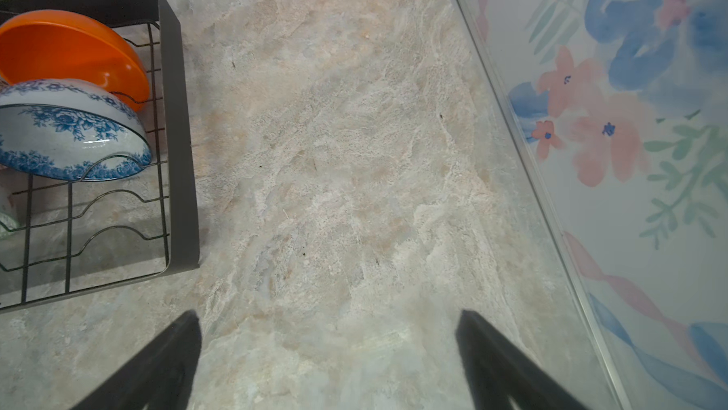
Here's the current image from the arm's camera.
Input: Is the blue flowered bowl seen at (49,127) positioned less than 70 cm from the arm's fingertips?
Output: Yes.
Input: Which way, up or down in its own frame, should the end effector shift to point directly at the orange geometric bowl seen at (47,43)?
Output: Up.
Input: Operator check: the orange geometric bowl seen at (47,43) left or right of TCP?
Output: Left.
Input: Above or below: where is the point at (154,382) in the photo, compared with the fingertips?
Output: Below.
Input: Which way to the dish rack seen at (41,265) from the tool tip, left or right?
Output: Left.
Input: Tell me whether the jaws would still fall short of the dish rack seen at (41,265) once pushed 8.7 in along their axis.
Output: No.
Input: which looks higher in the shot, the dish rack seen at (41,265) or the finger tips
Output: The dish rack seen at (41,265).
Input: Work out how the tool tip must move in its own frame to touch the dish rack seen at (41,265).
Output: Left by 30 cm / down by 12 cm / forward by 15 cm.
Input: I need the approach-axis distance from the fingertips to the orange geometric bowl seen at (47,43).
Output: 21 cm.
